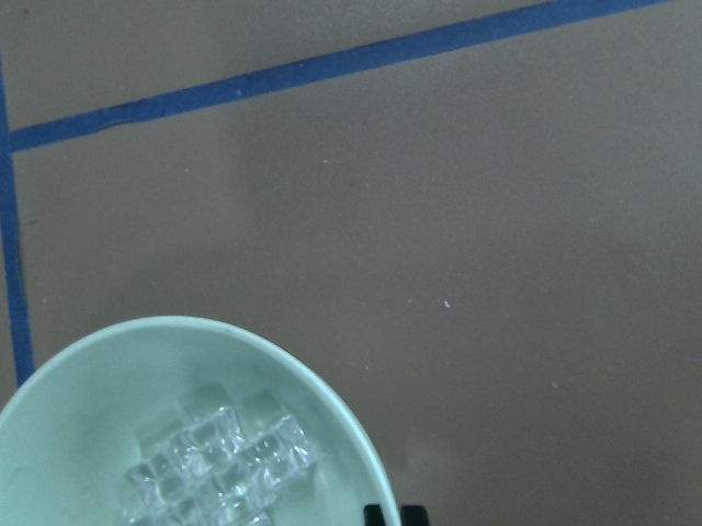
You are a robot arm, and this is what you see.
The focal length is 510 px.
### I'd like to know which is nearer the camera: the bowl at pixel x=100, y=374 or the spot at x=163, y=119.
bowl at pixel x=100, y=374

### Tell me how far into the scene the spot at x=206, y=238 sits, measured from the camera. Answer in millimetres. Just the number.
208

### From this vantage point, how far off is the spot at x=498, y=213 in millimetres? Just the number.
191

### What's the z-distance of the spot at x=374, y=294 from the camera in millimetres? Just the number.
197

